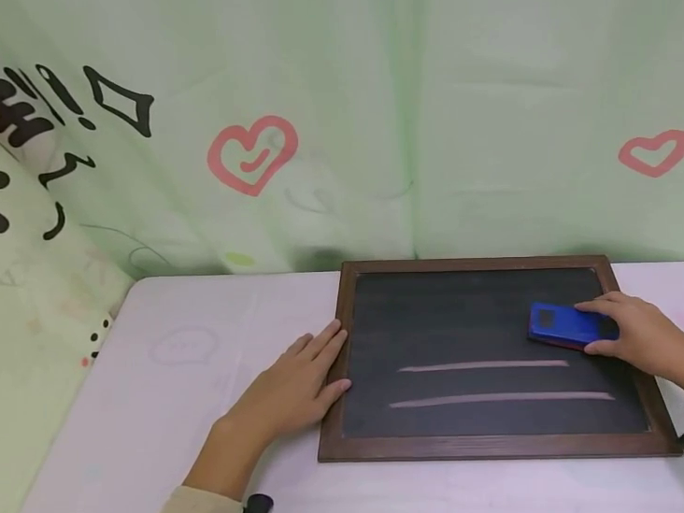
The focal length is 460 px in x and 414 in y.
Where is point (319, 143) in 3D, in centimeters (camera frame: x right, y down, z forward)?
(-2.8, -15.5, 56.5)

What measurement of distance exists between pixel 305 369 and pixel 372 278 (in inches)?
7.16

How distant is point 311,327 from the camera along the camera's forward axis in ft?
2.181

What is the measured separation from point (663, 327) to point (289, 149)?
49.7 centimetres

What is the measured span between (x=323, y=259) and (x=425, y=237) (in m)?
0.196

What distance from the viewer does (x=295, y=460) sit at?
54.0 cm

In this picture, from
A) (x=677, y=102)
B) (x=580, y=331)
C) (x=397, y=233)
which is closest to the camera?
(x=677, y=102)

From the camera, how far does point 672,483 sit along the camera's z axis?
462mm

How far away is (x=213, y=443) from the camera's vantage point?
0.475 metres

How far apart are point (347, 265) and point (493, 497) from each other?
0.377 meters

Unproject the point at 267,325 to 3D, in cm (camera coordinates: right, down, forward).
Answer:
(-10.2, 10.7, 67.4)

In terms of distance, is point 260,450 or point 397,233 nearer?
point 260,450

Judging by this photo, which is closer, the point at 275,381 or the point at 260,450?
the point at 260,450

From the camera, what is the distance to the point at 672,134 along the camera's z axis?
48.3 centimetres

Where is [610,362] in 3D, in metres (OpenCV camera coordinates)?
(0.330, 0.147, 0.530)

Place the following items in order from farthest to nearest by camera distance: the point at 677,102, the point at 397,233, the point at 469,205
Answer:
the point at 397,233, the point at 469,205, the point at 677,102

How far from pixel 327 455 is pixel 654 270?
1.822ft

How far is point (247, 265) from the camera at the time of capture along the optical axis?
739 mm

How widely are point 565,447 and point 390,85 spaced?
1.581ft

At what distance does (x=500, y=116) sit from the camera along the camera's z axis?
49.3cm

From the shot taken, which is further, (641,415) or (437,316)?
(437,316)

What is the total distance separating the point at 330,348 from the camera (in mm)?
589

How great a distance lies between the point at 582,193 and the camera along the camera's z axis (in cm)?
57.2
